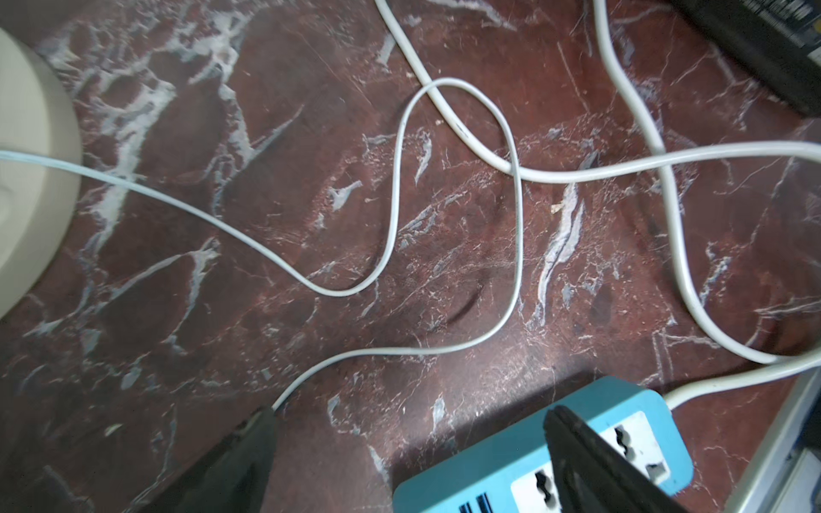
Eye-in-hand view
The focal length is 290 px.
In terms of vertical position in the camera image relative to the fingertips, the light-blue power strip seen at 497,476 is further down.
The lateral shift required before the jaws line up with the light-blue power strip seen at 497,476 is 1.8 inches right.
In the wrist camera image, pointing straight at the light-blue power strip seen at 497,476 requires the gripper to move down.
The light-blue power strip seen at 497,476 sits 5.8 inches from the camera.
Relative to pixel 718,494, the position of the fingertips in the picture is higher.
